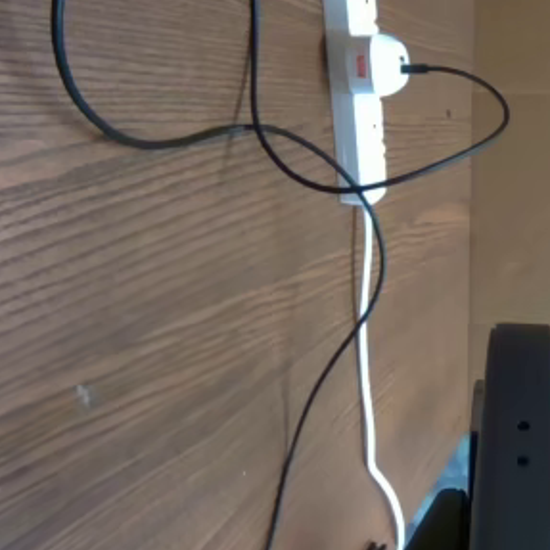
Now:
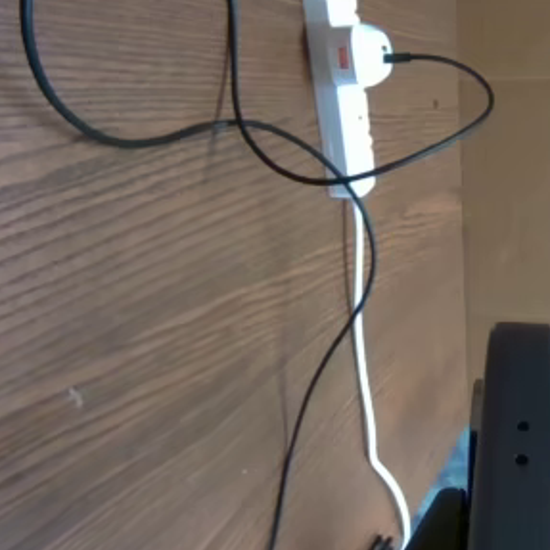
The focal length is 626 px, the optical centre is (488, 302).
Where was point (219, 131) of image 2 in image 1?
[236, 135]
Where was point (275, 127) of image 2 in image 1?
[290, 133]
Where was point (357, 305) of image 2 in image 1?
[363, 312]
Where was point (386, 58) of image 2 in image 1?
[403, 68]
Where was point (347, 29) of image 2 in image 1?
[366, 39]
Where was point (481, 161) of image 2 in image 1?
[492, 173]
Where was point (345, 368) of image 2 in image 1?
[348, 374]
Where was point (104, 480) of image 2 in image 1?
[106, 477]
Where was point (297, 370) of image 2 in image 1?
[301, 374]
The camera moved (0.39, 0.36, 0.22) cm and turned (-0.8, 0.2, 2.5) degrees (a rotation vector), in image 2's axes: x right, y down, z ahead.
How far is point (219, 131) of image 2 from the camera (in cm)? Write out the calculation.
Same point in image 1: (236, 135)
Lens distortion: small
With the camera's turn undone = (236, 135) rotated by (0.8, -0.2, -2.5) degrees = (225, 137)
Shift in x = 225 - 219 = 6 px, too small to triangulate
Depth by eye ~ 43.2 cm
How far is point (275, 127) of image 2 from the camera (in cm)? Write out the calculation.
Same point in image 1: (290, 133)
Lens distortion: small
With the camera's turn undone = (290, 133) rotated by (0.8, -0.2, -2.5) degrees = (279, 132)
Shift in y = 132 - 127 = 5 px, too small to triangulate
Depth by eye ~ 48.8 cm
